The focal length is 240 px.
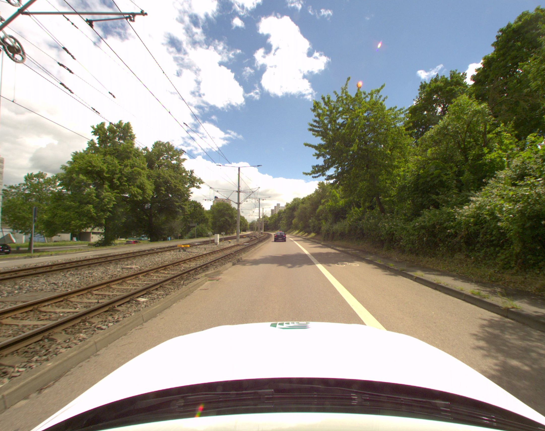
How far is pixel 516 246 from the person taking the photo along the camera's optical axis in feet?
17.8

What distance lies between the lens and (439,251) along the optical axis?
8.97 metres

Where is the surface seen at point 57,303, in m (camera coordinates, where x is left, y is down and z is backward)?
(4.68, 1.91, -5.54)

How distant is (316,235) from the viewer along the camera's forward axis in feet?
154

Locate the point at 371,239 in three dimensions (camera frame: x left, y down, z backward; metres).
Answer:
(-6.99, 1.69, -16.63)

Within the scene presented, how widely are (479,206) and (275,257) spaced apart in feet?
32.2

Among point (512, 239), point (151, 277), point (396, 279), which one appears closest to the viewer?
point (512, 239)

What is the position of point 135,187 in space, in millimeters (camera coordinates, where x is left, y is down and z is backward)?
(13867, -2760, -26009)

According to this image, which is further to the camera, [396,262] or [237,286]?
[396,262]

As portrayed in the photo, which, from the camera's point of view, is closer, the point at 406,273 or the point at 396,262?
the point at 406,273

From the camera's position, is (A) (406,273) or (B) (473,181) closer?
(A) (406,273)

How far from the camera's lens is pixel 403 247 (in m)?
11.4

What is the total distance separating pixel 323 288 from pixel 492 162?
923cm

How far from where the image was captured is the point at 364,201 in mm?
17736

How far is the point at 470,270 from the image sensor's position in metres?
6.79

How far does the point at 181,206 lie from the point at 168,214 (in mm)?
2364

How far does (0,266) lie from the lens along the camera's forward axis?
38.2 feet

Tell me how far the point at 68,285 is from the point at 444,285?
33.1ft

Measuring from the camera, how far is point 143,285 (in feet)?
24.2

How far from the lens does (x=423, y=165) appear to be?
37.6ft

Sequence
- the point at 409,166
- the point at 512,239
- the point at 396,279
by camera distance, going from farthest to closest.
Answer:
the point at 409,166 > the point at 396,279 > the point at 512,239

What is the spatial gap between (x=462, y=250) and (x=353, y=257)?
5.75 metres

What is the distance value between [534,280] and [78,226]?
92.4ft
